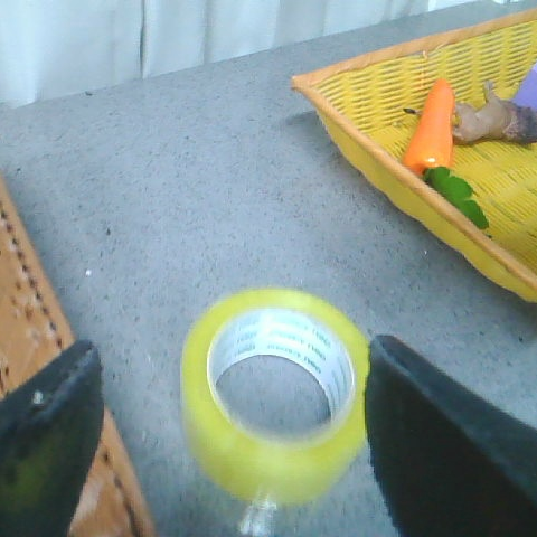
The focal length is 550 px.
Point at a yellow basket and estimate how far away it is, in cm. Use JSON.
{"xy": [530, 190], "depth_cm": 49.1}
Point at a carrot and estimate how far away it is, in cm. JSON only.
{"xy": [429, 150], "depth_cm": 45.7}
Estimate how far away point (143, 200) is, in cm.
45.5
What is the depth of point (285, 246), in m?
0.435
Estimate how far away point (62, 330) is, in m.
0.290
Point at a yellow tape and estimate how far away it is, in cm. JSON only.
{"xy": [288, 323], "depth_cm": 34.2}
